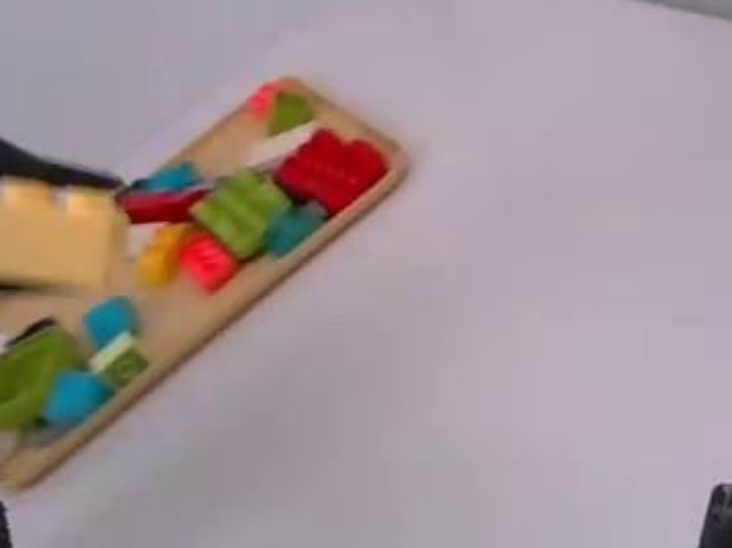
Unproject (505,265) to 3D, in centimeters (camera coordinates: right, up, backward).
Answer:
(8.0, 0.5, -46.7)

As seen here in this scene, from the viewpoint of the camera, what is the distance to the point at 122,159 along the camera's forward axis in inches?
33.61

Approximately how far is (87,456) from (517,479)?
30.6 centimetres

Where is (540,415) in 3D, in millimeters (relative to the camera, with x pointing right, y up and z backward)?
(83, -67, -388)

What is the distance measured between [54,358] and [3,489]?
96 millimetres

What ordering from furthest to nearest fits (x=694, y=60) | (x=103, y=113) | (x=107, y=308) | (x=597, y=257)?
(x=103, y=113) > (x=107, y=308) > (x=694, y=60) > (x=597, y=257)

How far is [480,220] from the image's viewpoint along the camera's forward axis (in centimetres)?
50.4

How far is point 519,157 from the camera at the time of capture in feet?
1.735

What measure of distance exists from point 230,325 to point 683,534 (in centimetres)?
32.9

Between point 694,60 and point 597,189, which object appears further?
point 694,60

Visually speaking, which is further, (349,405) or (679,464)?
(349,405)

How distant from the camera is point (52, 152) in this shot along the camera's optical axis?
2.678 ft

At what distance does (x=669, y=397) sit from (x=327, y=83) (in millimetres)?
477

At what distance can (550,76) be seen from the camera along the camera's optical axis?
22.60 inches

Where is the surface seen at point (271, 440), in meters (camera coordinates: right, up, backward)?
(-0.054, -0.095, -0.465)

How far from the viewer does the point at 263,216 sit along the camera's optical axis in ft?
1.919

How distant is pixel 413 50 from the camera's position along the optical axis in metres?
0.704

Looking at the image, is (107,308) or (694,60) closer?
(694,60)

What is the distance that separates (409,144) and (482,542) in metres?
0.324

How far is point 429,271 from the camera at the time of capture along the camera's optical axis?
49.6 cm

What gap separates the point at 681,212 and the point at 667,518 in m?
0.172

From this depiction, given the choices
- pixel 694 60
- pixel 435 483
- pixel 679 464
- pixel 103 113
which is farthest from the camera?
pixel 103 113

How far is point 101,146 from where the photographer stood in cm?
83.8
